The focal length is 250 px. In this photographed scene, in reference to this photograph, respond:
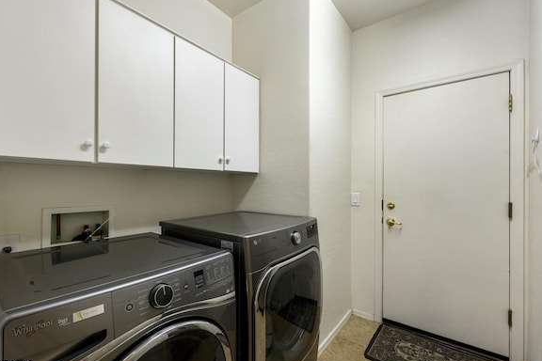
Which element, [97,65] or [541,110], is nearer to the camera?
[97,65]

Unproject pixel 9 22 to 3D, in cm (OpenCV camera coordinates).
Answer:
(-89, -54, 86)

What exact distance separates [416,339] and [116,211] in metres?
2.32

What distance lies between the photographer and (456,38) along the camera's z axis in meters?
1.91

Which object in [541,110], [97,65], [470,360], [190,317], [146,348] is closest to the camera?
[146,348]

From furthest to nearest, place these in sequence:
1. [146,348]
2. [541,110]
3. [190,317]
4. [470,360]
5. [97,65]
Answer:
1. [470,360]
2. [541,110]
3. [97,65]
4. [190,317]
5. [146,348]

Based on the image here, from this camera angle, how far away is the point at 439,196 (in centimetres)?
197

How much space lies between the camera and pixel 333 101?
2.03 meters

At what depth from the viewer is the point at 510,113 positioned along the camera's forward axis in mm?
1736

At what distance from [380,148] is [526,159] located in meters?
0.90

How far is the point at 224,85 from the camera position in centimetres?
162

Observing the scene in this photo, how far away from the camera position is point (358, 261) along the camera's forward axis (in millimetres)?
2321

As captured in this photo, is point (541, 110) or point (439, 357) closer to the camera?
point (541, 110)

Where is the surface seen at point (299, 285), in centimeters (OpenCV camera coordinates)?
(16, 59, 142)

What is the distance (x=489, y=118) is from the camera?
1.80 metres

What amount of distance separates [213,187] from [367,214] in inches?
54.1

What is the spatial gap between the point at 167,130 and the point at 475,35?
2218 millimetres

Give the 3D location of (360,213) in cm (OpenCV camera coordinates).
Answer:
(82, 31, 231)

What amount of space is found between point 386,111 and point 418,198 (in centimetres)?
78

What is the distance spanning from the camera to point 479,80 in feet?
6.03

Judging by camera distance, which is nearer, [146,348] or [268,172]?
[146,348]

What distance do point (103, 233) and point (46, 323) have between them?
2.91ft

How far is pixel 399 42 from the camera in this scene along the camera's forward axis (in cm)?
214
